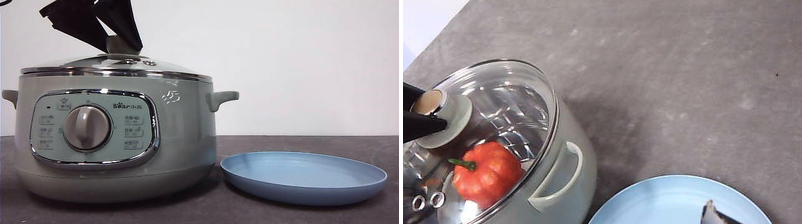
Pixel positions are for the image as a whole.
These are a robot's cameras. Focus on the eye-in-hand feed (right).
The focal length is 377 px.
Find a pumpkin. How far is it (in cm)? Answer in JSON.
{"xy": [487, 173], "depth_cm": 42.2}
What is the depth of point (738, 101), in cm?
47.0
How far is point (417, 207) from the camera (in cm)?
44.2
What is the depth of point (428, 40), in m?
1.446
